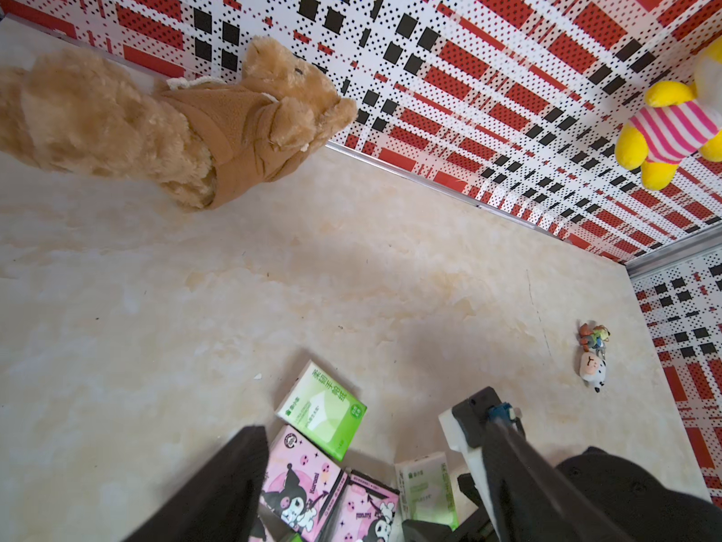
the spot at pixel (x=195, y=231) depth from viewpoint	13 in
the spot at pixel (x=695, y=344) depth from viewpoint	25 in
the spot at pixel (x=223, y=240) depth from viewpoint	14 in
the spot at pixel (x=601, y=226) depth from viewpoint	26 in
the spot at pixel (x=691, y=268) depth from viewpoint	26 in
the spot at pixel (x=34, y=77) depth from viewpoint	7 in
